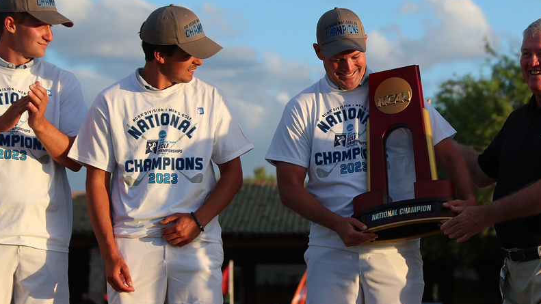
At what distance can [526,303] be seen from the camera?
11.8 feet

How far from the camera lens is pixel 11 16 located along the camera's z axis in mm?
3697

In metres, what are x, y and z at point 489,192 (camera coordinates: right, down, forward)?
(6.12, 1.13, 17.47)

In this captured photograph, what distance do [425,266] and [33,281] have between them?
21.5 m

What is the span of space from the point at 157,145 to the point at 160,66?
452 mm

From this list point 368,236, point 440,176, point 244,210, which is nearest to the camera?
point 368,236

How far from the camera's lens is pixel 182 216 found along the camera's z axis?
337 cm

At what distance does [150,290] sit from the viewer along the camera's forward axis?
3.38 m

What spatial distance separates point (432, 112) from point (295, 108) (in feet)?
2.61

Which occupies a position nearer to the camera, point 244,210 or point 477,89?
point 477,89

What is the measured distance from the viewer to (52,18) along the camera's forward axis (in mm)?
3673

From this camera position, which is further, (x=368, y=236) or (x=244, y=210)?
(x=244, y=210)

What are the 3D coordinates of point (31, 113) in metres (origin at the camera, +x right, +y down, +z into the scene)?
(-1.23, -0.20, 3.33)

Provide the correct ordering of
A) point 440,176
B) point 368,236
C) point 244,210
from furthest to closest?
point 244,210
point 440,176
point 368,236

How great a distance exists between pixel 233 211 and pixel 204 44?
823 inches

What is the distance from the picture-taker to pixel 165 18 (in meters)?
3.54

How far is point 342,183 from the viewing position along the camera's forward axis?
141 inches

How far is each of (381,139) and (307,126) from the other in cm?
45

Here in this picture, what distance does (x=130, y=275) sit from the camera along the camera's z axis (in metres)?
3.36

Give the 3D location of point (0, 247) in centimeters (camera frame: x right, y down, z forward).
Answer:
(-145, 51, 346)

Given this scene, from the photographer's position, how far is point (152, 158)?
347 centimetres

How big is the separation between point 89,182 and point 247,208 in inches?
835
